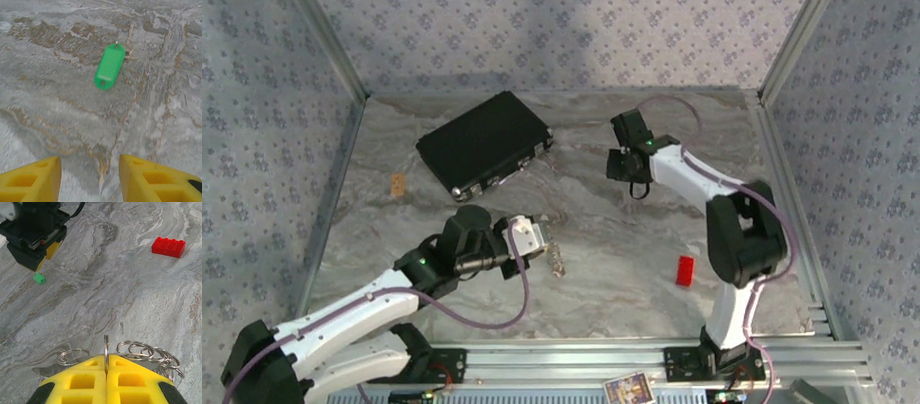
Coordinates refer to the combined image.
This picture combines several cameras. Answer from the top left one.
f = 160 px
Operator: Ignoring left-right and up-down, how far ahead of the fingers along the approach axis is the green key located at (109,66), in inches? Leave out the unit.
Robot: 3.7
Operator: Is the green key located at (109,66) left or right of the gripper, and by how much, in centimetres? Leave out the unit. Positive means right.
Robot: 2.0
